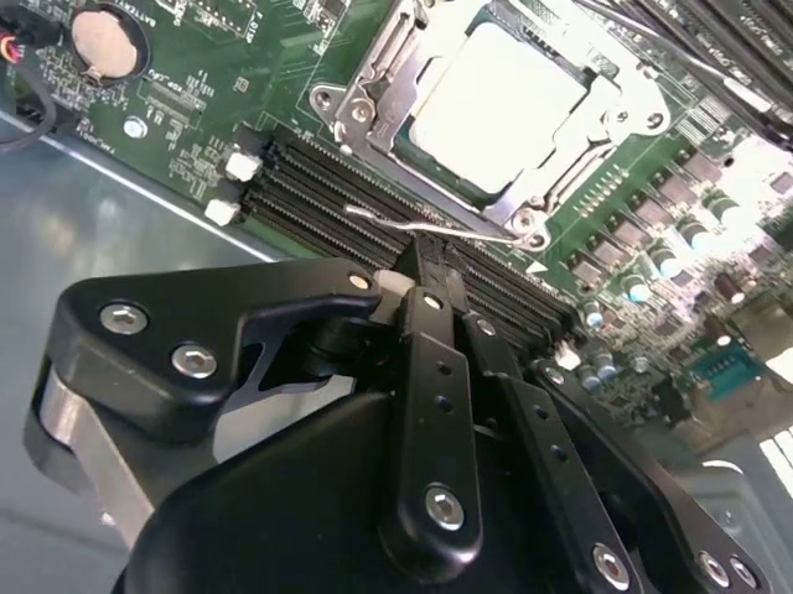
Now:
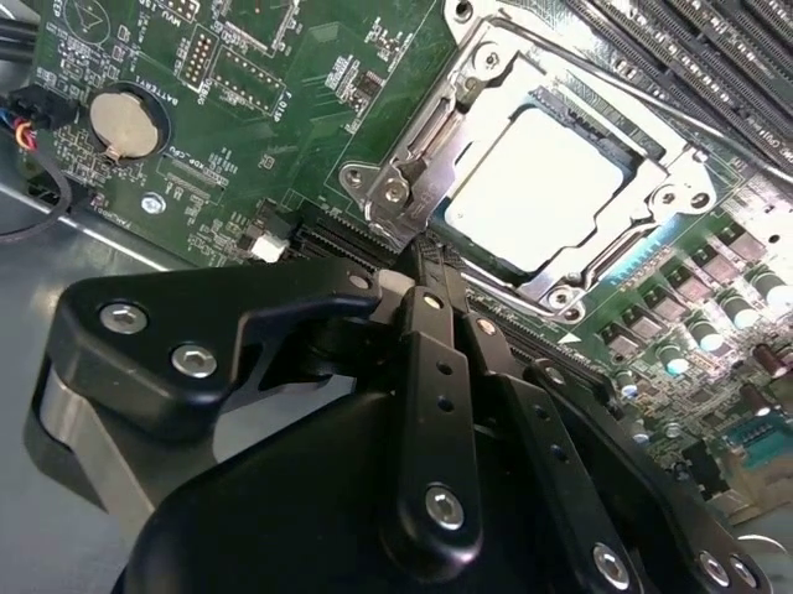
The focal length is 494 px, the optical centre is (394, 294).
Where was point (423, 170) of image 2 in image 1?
[386, 87]
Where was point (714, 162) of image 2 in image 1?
[666, 82]
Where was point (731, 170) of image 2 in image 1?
[684, 90]
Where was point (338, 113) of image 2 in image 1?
[307, 33]
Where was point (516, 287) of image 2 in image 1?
[480, 211]
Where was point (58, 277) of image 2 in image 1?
[44, 191]
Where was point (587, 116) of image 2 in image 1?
[543, 34]
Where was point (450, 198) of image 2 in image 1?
[413, 116]
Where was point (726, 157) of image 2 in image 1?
[678, 76]
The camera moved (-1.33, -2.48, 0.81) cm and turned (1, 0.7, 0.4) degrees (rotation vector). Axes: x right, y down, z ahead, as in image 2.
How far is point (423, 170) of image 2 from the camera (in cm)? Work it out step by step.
In image 1: (386, 87)
Lens distortion: small
Without the rotation = (386, 87) rotated by (-1, -0.7, -0.4) degrees = (379, 97)
Shift in y = 97 - 170 = -73 px
Pixels from centre = 97 - 294 = -197 px
Depth = (focal length × move down - pixels from centre × move ahead) / shift = (494 × (-2.48) - (-197) × 0.81) / (-73) = (-1225.12 - (-159.57)) / (-73) = -1065.55 / (-73) = 14.6 cm
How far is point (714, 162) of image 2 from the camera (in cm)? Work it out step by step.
In image 1: (666, 82)
Lens distortion: small
Without the rotation = (666, 82) rotated by (-1, -0.7, -0.4) degrees = (655, 92)
Shift in y = 92 - 162 = -70 px
Pixels from centre = 92 - 294 = -202 px
Depth = (focal length × move down - pixels from centre × move ahead) / shift = (494 × (-2.48) - (-202) × 0.81) / (-70) = (-1225.12 - (-163.62)) / (-70) = -1061.5 / (-70) = 15.2 cm
